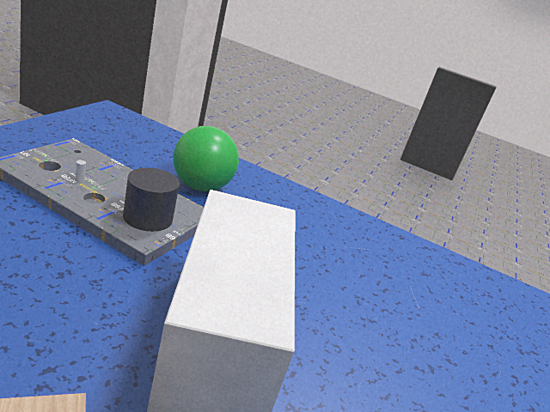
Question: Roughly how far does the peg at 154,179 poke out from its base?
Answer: 38 millimetres

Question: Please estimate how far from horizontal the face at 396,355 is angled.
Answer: 0°

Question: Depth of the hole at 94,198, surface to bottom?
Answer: 6 millimetres

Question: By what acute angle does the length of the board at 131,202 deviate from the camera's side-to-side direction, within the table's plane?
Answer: 29°

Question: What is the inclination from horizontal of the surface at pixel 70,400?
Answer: 0°

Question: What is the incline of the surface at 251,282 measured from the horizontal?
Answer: 0°

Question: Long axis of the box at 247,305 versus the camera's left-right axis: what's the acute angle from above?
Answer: 88°

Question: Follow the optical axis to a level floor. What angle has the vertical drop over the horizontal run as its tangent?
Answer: 28°

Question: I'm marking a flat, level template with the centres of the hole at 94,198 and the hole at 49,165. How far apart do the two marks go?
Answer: 66 millimetres

